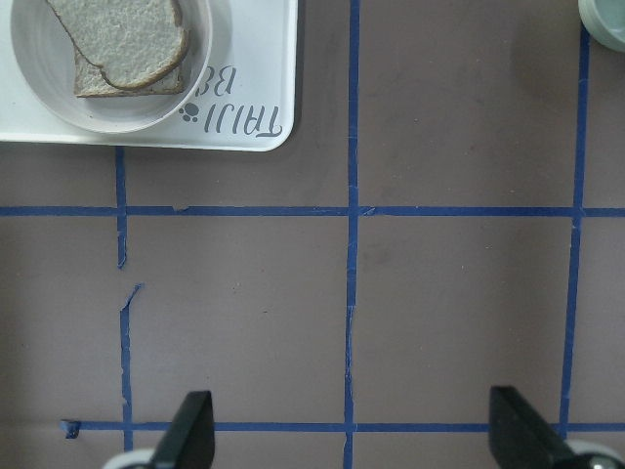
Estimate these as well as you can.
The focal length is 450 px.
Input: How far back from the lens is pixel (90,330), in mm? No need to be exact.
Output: About 483 millimetres.
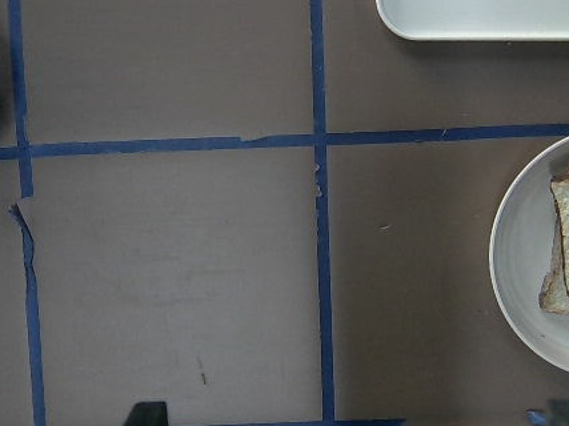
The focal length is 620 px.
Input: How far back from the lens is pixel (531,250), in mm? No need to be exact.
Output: About 494 millimetres.
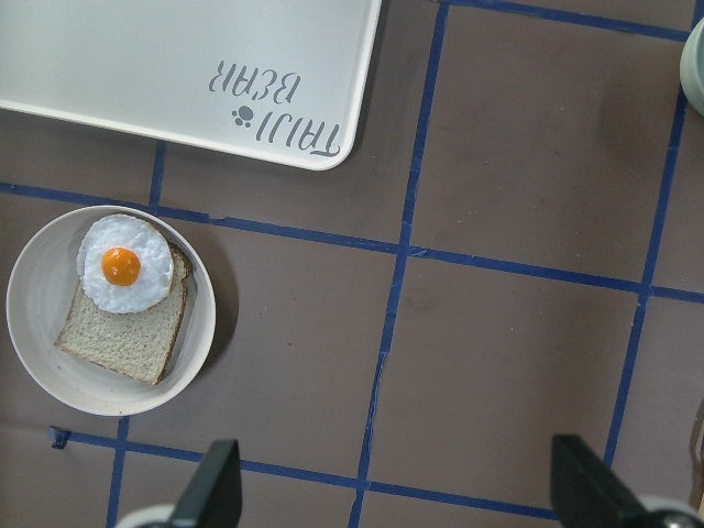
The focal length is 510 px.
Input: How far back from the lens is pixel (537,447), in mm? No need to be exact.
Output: About 503 millimetres.
